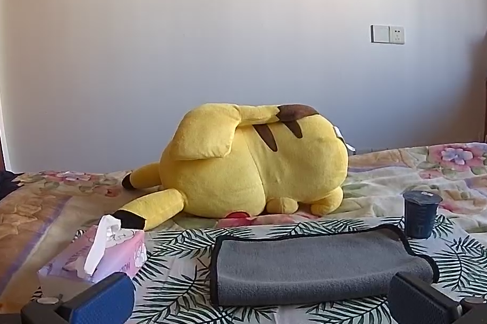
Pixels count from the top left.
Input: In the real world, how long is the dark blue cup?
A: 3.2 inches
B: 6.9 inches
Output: A: 3.2 inches
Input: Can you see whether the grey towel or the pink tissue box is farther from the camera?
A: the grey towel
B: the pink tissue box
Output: A: the grey towel
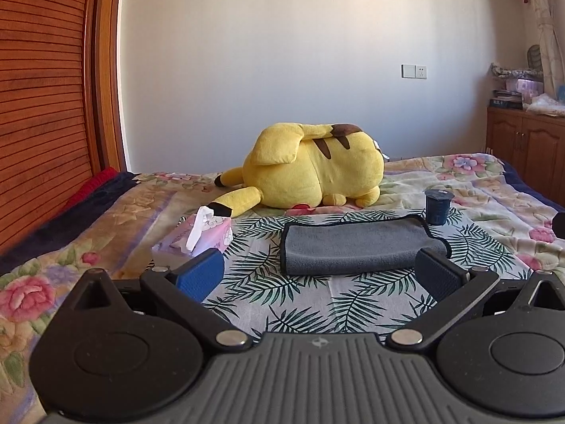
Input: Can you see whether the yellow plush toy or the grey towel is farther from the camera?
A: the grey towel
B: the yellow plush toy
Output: B: the yellow plush toy
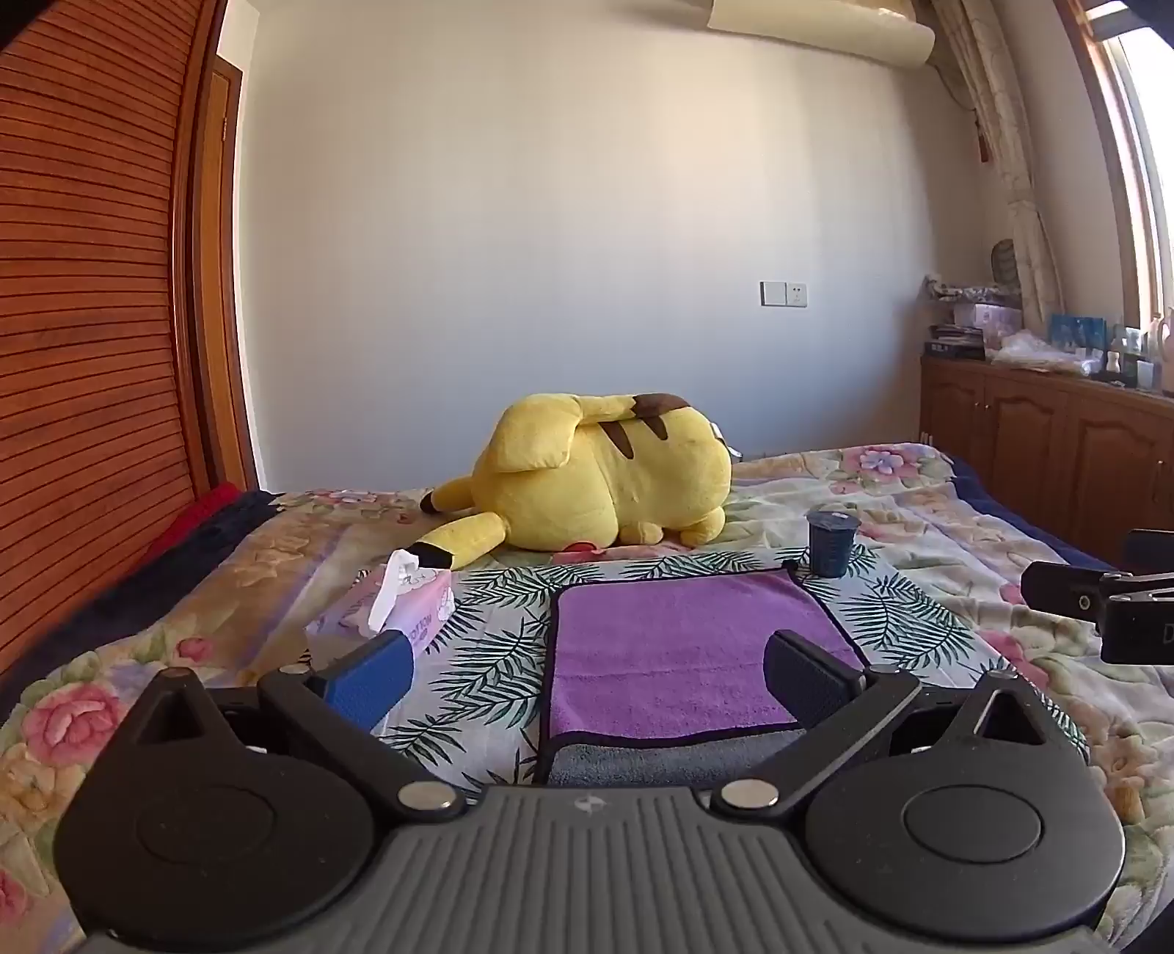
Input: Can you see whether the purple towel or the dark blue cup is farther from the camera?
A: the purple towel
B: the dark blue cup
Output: B: the dark blue cup
